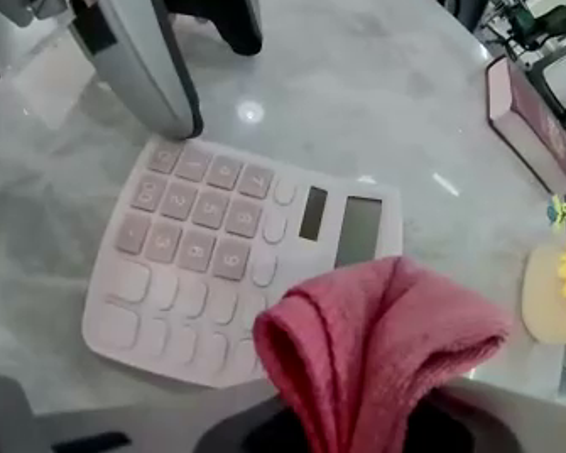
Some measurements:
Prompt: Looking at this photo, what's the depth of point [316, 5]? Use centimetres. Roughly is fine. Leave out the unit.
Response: 22

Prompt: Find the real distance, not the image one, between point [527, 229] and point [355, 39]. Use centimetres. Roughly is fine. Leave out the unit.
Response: 31

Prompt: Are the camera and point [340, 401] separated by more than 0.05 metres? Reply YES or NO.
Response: YES

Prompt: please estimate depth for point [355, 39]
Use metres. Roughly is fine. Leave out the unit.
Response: 0.22

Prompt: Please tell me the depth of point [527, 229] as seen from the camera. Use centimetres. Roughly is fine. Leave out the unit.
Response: 23

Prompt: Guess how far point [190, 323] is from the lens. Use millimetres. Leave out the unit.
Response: 117

